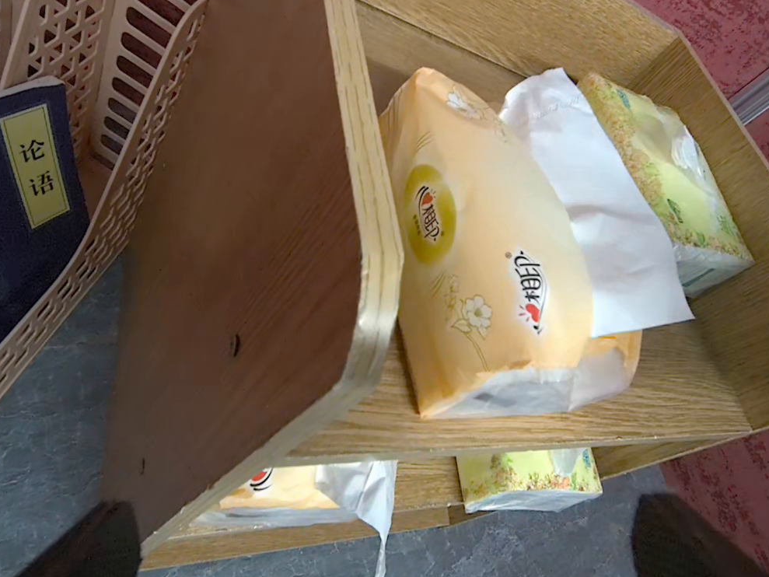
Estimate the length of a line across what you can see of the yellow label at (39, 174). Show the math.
Physical size ≈ 8.4 cm
Opposite edges: (22, 110), (51, 218)
Size in the image = sqrt((51 - 22)^2 + (218 - 110)^2) = 112 px
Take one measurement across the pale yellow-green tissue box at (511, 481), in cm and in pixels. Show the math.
Physical size ≈ 9.7 cm
Opposite edges: (461, 484), (599, 478)
Size in the image = sqrt((599 - 461)^2 + (484 - 478)^2) = 138 px
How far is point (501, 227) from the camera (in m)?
0.18
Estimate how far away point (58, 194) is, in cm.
39.9
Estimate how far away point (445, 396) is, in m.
0.18
